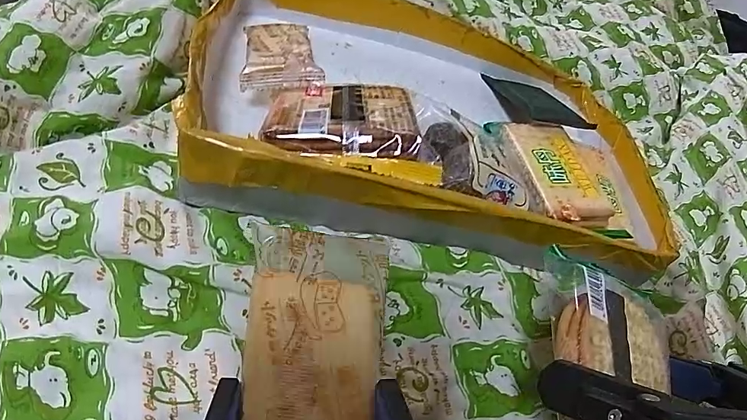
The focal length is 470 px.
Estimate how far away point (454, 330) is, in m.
0.197
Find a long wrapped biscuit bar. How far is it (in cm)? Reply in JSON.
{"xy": [310, 376], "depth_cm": 11.4}
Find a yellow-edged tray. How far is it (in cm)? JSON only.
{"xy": [237, 182], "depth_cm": 18.6}
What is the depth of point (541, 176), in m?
0.239
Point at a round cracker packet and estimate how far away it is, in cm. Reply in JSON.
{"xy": [607, 335], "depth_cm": 15.8}
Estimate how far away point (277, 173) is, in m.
0.181
